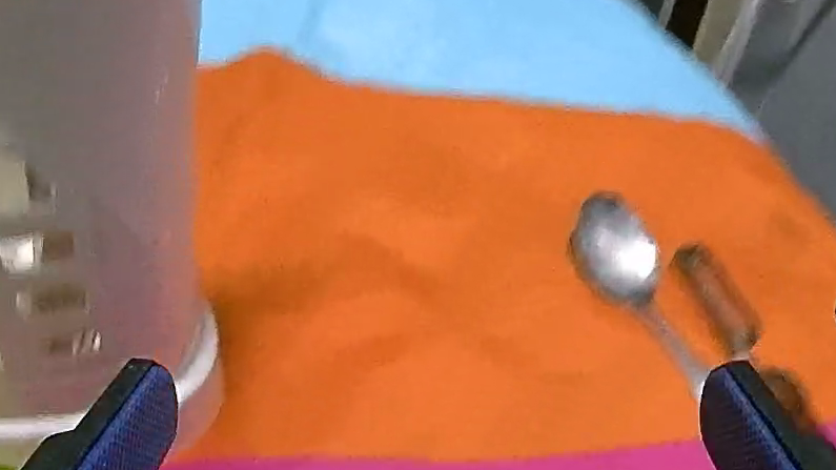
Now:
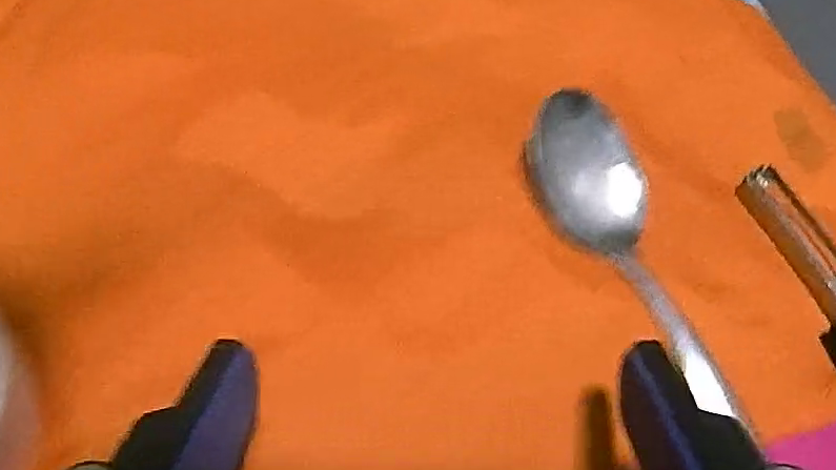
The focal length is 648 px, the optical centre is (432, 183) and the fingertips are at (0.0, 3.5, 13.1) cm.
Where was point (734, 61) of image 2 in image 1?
[732, 175]
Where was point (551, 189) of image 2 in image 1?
[590, 262]
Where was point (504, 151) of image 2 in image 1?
[556, 237]
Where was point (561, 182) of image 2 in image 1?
[597, 257]
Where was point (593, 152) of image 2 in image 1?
[621, 237]
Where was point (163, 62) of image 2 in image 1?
[304, 169]
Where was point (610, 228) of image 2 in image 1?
[633, 287]
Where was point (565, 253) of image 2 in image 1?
[600, 304]
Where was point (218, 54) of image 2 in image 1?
[345, 164]
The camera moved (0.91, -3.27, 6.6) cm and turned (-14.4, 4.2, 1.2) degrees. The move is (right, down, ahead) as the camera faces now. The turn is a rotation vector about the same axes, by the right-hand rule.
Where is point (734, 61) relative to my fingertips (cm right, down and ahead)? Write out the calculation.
Same point in image 1: (732, 175)
Lens distortion: too large to triangulate
Depth ≈ 23.9 cm
Right of the camera ≈ 12.2 cm
Down from the camera ≈ -4.9 cm
From the fingertips = (right, down, depth) − fingertips = (12.2, -4.9, 23.9) − (0.0, 3.5, 13.1) = (12.2, -8.4, 10.8) cm
Between the fingers? no
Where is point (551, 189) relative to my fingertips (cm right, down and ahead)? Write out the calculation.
Same point in image 1: (590, 262)
Lens distortion: small
Without the rotation = (590, 262) rotated by (14.4, -4.2, -1.2) degrees = (540, 95)
Disparity in y = 95 − 189 = -94 px
Pixels from centre = 95 − 183 = -88 px
Depth = (focal length × move down − pixels from centre × move ahead) ÷ disparity = (648 × (-3.27) − (-88) × 6.6) ÷ (-94) = (-2118.96 − (-580.8)) ÷ (-94) = -1538.16 ÷ (-94) = 16.4 cm
Right of the camera = (x − centre x) × depth ÷ focal length = (551 − 432) × 16.4 ÷ 648 = 3.0 cm
Down from the camera = (y − centre y) × depth ÷ focal length = (189 − 183) × 16.4 ÷ 648 = 0.2 cm
From the fingertips = (right, down, depth) − fingertips = (3.0, 0.2, 16.4) − (0.0, 3.5, 13.1) = (3.0, -3.3, 3.3) cm
Between the fingers? no
